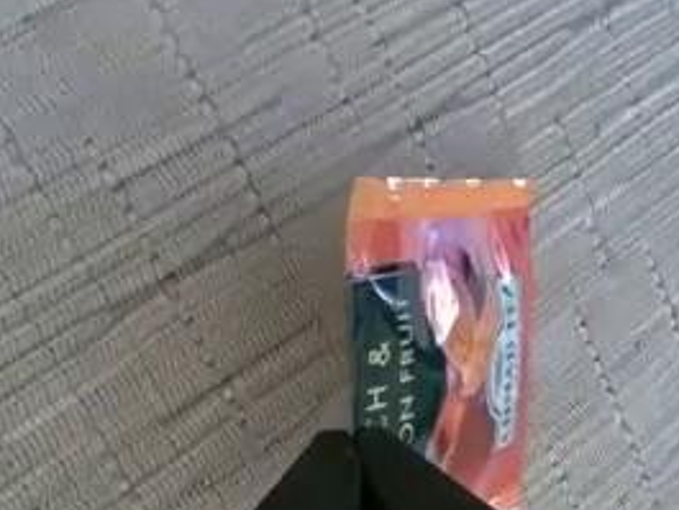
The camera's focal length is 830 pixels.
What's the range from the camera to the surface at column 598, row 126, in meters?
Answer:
0.182
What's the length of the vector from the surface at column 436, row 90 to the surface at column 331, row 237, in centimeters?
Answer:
3.5
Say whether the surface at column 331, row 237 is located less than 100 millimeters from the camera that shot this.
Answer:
no
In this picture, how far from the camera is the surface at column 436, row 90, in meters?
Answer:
0.160
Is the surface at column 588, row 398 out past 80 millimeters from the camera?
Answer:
yes
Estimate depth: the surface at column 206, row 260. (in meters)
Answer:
0.136
